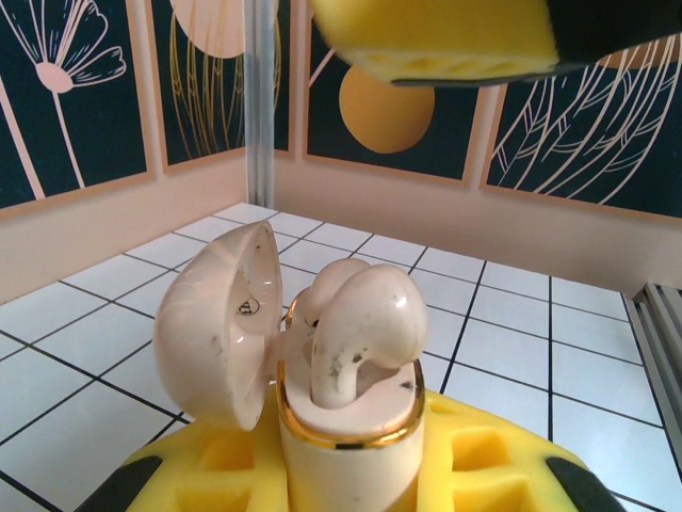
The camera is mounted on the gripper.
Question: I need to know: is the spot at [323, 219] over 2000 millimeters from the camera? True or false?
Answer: False.

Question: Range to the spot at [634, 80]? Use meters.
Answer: Close to 0.591 meters.

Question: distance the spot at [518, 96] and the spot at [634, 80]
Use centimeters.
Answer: 15.2 centimeters

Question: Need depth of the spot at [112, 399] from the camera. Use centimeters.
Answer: Somewhere near 37.7 centimeters.

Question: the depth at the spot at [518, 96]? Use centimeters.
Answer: 65.9 centimeters, roughly.

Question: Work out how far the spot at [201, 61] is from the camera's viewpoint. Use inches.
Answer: Close to 27.2 inches.

